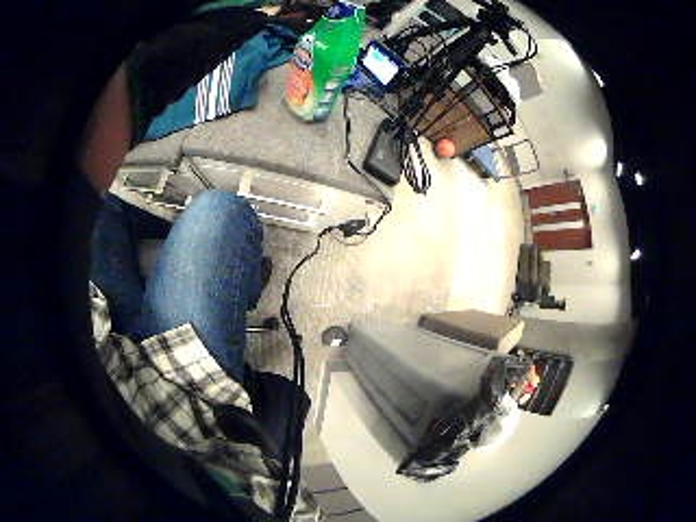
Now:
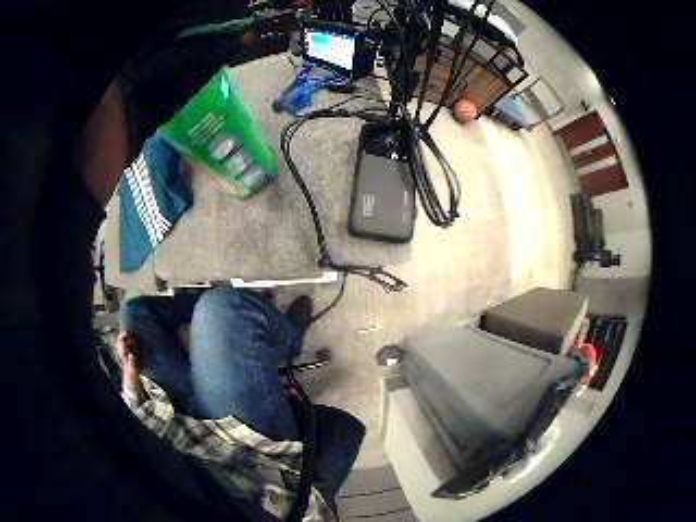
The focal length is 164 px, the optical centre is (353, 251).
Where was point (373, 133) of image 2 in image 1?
[390, 123]
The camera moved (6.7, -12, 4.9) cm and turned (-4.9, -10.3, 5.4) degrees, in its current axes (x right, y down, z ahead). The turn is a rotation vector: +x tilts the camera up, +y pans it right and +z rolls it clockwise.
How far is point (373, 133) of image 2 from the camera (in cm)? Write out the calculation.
Same point in image 1: (390, 123)
Lens distortion: too large to triangulate
Depth ≈ 18.3 cm
